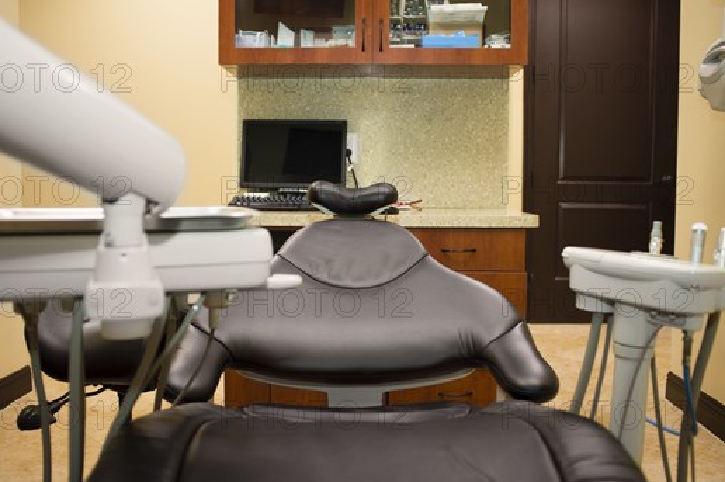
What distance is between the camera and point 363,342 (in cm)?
141

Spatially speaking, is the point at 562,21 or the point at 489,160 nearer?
the point at 489,160

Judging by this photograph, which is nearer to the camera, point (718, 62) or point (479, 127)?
point (718, 62)

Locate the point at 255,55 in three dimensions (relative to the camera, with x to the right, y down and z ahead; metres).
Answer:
(-0.41, -0.71, 2.65)

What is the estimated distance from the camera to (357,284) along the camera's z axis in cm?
155

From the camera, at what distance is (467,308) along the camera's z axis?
144 centimetres

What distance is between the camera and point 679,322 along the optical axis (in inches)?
39.6

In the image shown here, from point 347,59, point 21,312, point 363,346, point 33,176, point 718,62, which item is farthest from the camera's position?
point 33,176

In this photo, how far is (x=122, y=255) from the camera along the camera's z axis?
0.66 m

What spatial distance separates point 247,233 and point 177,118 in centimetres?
335

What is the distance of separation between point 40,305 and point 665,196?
13.5ft

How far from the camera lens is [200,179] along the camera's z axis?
12.9ft

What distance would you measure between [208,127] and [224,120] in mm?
96

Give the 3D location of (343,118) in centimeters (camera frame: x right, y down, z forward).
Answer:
(-8, -53, 300)

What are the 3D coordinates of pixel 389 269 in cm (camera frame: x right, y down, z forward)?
(6, 6, 156)

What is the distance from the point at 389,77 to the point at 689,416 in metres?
2.20

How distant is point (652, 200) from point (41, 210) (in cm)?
408

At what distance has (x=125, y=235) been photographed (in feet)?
2.18

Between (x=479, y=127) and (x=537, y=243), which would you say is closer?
(x=479, y=127)

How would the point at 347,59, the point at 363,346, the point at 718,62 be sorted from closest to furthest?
1. the point at 363,346
2. the point at 718,62
3. the point at 347,59

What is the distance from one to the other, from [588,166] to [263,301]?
327 centimetres

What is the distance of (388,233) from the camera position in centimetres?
159

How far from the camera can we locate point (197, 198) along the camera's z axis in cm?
393
